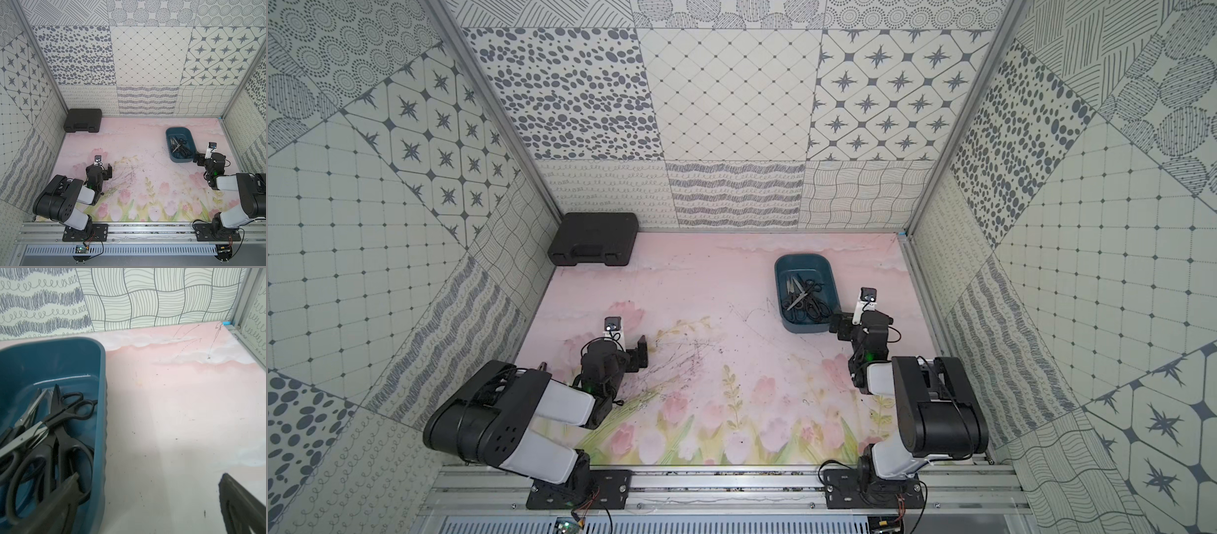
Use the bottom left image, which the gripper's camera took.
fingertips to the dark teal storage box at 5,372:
26 centimeters
